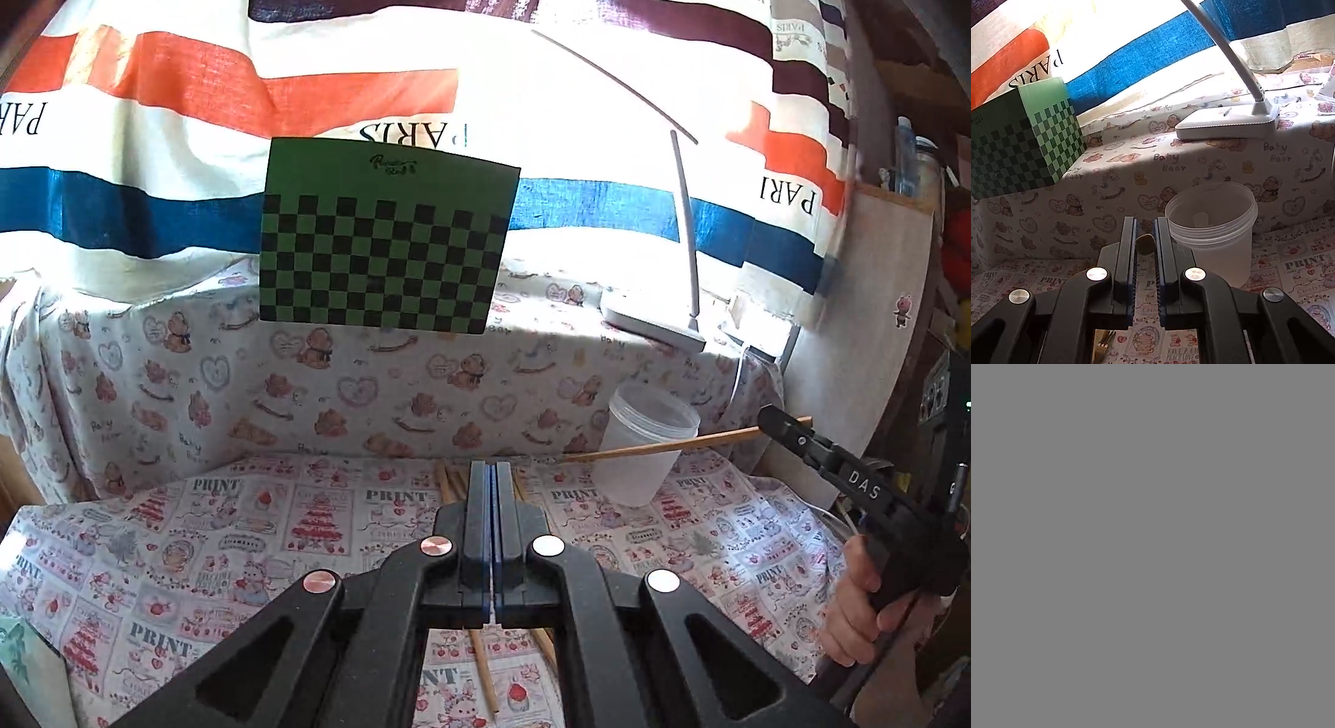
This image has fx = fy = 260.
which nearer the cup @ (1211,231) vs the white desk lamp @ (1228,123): the cup
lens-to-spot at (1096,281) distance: 7.5 cm
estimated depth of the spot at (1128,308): 7.0 cm
